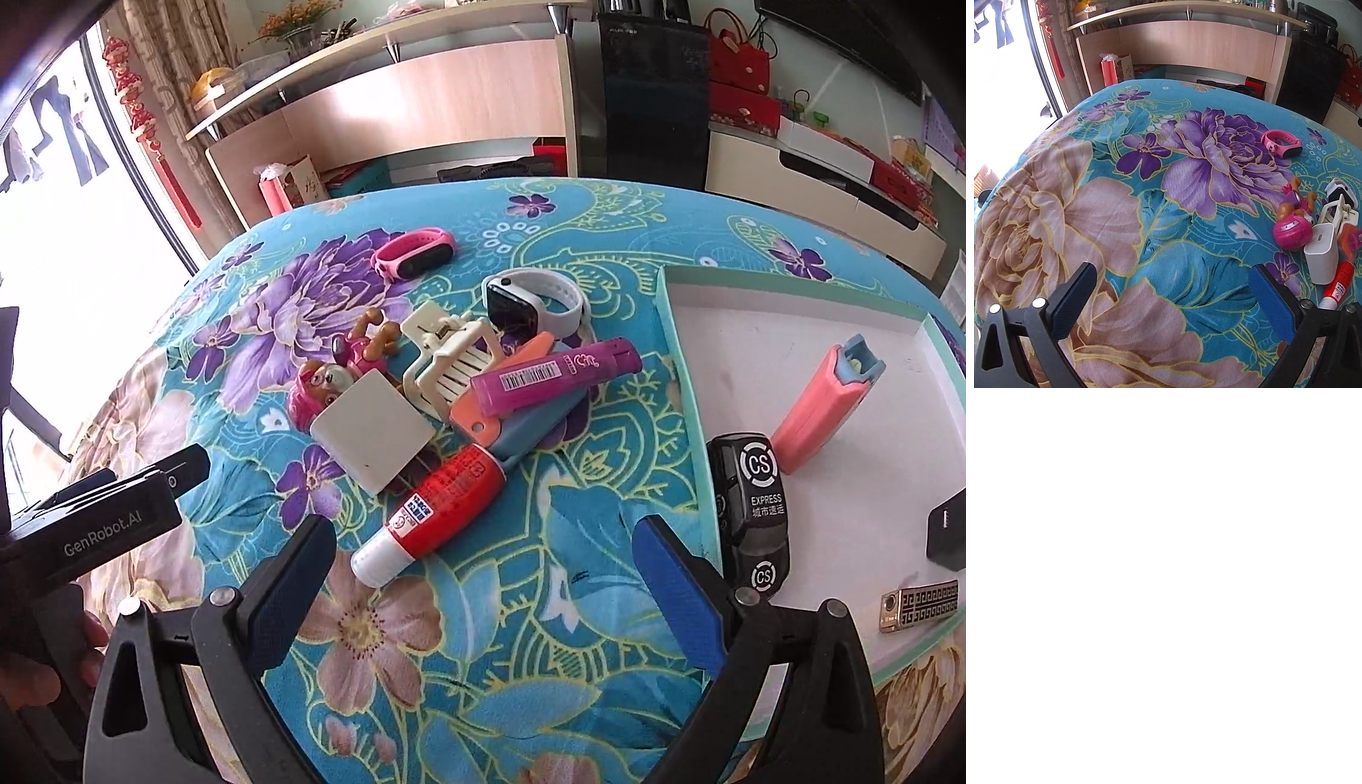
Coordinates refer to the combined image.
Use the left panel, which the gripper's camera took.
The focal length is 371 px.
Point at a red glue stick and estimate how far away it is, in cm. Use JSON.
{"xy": [435, 506], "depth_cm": 14.2}
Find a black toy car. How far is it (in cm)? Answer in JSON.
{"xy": [750, 512], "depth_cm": 10.4}
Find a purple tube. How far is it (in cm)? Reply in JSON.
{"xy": [555, 375], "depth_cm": 15.6}
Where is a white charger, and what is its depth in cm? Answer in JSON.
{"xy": [372, 430], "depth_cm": 15.2}
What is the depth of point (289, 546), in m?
0.086
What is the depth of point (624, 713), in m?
0.096
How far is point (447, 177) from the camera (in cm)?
108.0
